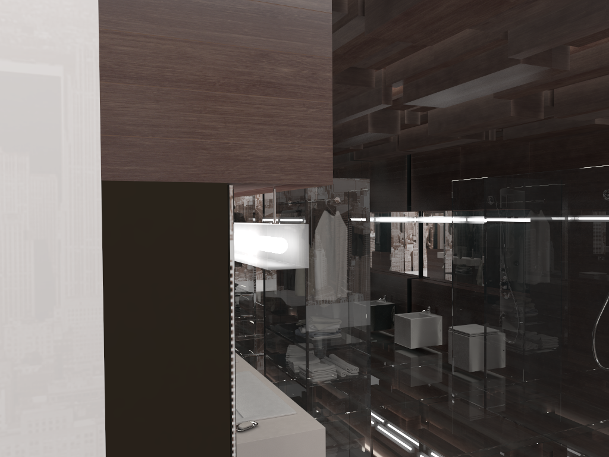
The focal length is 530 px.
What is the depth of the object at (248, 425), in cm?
215.3
